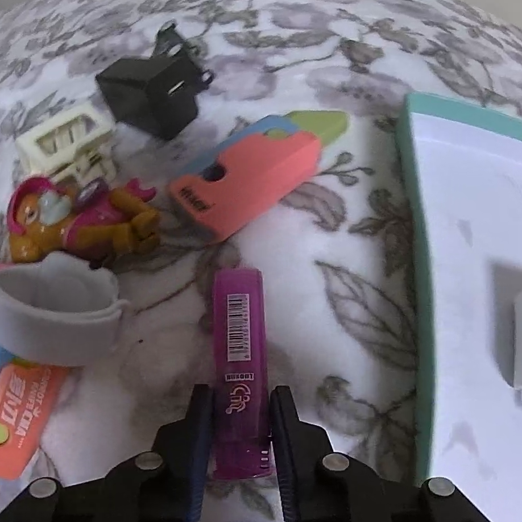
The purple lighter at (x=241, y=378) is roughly 0.7 inches across.
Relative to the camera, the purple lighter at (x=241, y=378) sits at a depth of 4.7 inches.
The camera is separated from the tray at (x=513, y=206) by 5.5 inches.
